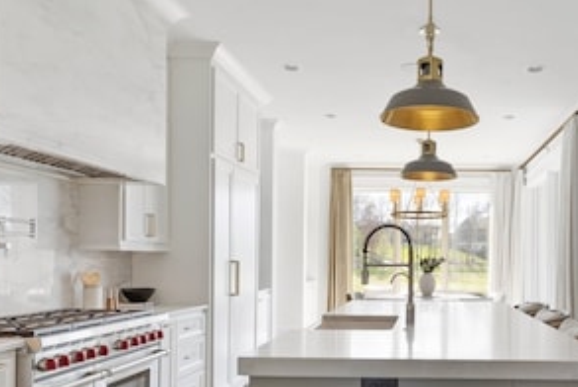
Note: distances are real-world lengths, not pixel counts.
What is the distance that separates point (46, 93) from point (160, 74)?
1207mm

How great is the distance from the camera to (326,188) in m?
9.90

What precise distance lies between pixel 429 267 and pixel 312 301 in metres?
4.40

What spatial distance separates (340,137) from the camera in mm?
7916

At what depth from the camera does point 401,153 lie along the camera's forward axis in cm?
895

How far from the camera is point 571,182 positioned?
573 centimetres

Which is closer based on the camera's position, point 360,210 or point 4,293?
point 4,293

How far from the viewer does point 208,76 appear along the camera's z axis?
4905mm

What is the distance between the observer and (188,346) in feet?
14.7

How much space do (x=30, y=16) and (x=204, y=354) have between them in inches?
103

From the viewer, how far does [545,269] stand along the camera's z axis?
24.4ft

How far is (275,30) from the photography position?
4.39 meters

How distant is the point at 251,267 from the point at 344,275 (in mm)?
4137

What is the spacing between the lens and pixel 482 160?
914cm

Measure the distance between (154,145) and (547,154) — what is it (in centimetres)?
505

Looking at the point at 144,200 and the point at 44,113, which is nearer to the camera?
the point at 44,113

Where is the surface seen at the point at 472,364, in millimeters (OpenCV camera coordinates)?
(563, 526, 1814)

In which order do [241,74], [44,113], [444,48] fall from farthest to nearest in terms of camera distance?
[241,74] → [444,48] → [44,113]

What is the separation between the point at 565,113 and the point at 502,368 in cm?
512

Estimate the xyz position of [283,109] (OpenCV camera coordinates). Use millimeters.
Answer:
(-18, -847, 6610)

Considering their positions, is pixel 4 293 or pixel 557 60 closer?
pixel 4 293

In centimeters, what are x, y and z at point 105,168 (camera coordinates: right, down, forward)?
(-98, -12, 374)

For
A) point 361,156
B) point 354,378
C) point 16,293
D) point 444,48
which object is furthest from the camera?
point 361,156
